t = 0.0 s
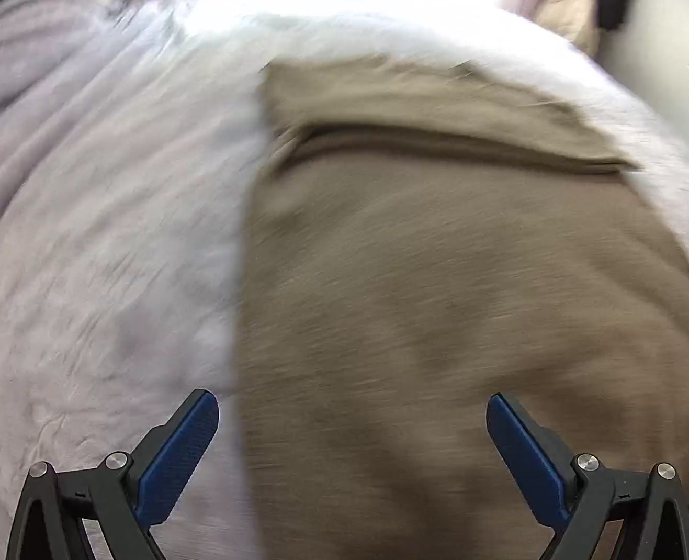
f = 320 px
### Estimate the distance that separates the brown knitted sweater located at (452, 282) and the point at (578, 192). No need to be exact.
17 cm

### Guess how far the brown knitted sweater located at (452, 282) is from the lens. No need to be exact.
15 cm

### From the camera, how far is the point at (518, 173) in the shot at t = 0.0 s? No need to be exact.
21 cm

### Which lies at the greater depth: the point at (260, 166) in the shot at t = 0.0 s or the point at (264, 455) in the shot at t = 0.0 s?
the point at (260, 166) in the shot at t = 0.0 s

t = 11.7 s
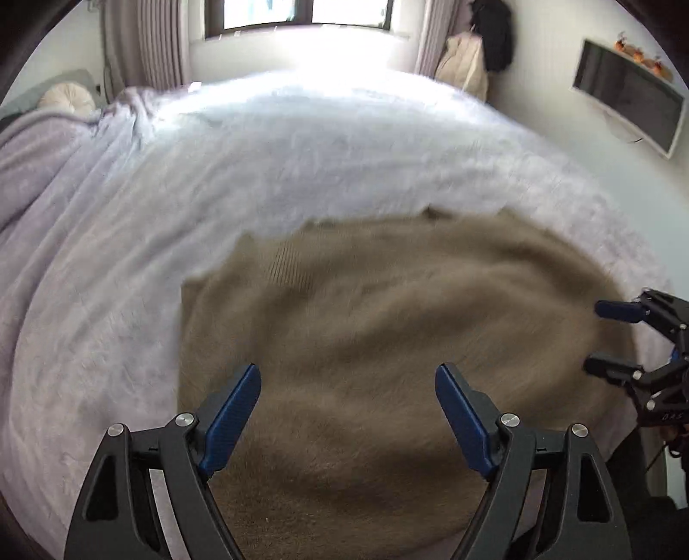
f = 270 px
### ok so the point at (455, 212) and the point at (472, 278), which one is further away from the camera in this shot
the point at (455, 212)

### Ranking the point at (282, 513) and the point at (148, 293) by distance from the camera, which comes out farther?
the point at (148, 293)

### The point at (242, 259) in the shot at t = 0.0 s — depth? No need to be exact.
15 cm

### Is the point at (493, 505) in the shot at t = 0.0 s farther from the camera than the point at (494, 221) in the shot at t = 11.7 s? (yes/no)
no

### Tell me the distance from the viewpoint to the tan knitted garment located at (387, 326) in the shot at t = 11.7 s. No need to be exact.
19 cm

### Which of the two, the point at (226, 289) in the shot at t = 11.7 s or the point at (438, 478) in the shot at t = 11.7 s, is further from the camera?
the point at (226, 289) in the shot at t = 11.7 s

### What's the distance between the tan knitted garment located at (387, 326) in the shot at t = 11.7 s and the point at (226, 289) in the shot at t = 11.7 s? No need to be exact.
13 cm

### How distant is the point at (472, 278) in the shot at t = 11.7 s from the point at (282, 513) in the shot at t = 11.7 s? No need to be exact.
24 cm

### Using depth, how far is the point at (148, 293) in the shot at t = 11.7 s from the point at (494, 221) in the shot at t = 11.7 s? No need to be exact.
40 cm

